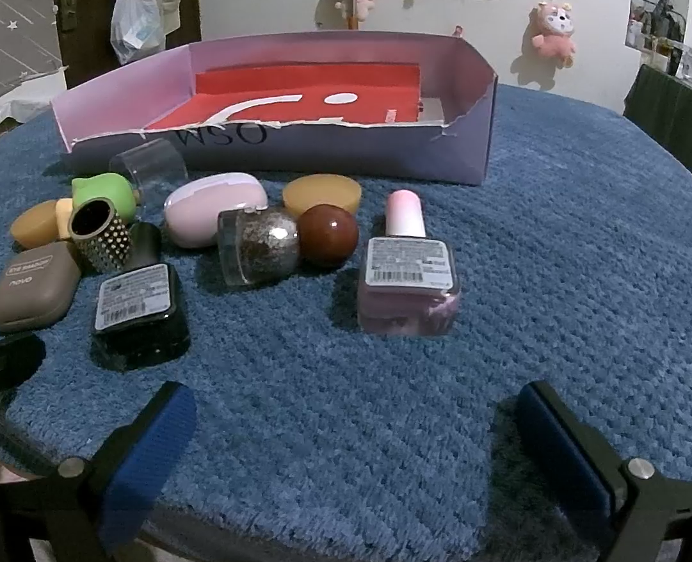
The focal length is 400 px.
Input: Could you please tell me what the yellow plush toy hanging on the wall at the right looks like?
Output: It's pink and white, not yellow.
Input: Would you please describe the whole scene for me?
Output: A gripper is reaching over a table or seat covered in textured blue fabric. Small items, including two nail polish bottles, a brown ball and a glittery container, are gathered in front of a purple cardboard tray. Behind it is a pale wall with plush toys hanging on it.
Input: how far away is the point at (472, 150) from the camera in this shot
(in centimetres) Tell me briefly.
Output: 20.2 centimetres.
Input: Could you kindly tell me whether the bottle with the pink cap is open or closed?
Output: The bottle is closed with its cap on.
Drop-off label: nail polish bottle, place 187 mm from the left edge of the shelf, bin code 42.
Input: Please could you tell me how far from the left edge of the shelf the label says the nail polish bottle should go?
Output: 187 mm
